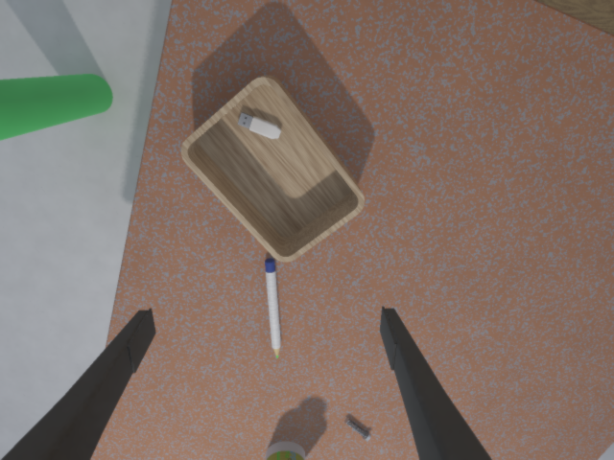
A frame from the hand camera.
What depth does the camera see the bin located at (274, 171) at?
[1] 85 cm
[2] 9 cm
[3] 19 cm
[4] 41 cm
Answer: [4]
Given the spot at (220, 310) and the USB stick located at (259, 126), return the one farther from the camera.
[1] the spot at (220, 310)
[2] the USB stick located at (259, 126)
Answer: [1]
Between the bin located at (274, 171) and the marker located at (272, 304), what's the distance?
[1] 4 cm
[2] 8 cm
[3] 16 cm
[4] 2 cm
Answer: [3]
